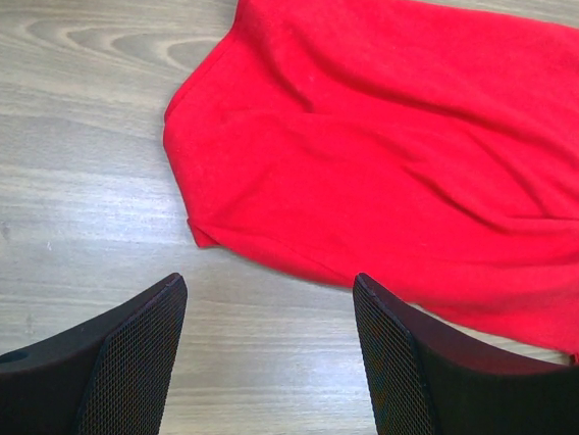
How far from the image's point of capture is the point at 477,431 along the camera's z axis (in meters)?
0.057

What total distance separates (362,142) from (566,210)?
0.192 metres

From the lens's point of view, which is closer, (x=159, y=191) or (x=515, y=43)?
(x=159, y=191)

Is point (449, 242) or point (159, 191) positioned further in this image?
point (449, 242)

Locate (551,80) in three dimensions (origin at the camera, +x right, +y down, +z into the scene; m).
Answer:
(0.226, -0.118, 0.348)

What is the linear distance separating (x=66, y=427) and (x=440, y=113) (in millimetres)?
317

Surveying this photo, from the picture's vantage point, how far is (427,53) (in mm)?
320

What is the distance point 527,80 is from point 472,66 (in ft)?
0.178

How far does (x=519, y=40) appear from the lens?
341 millimetres

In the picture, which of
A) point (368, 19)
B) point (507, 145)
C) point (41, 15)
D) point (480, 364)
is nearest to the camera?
point (480, 364)

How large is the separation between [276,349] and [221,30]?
22.8 centimetres

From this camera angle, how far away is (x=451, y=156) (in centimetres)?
31.3

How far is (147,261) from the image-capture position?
25.8 centimetres

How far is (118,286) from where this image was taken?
253 mm

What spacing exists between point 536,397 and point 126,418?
0.087 m

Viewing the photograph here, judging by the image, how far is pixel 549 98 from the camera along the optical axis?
345mm

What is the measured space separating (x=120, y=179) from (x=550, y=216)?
0.339 meters

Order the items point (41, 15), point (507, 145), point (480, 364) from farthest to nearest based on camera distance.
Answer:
point (507, 145) → point (41, 15) → point (480, 364)

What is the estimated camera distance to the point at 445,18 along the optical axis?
32.4cm

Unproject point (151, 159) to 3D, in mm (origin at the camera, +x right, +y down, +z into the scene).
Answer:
(-92, -38, 266)

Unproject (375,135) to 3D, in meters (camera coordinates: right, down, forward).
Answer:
(0.063, -0.060, 0.294)

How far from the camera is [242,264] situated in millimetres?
273
